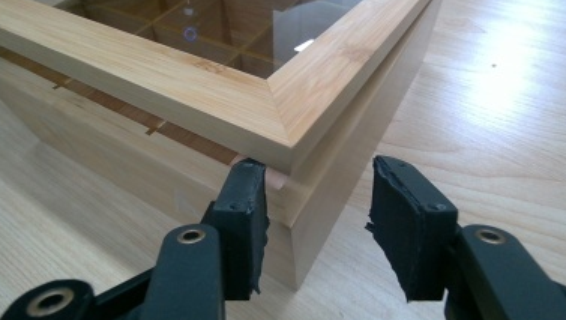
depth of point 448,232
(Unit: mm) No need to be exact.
Approx. 70 millimeters.
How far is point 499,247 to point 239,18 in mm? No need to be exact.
Approx. 247 millimeters.
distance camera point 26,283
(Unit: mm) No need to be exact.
Approx. 188 millimeters.
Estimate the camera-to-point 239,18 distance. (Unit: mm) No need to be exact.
Approx. 259 millimeters.
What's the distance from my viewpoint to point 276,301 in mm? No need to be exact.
Approx. 171 millimeters.
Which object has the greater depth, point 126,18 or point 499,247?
Point 126,18.
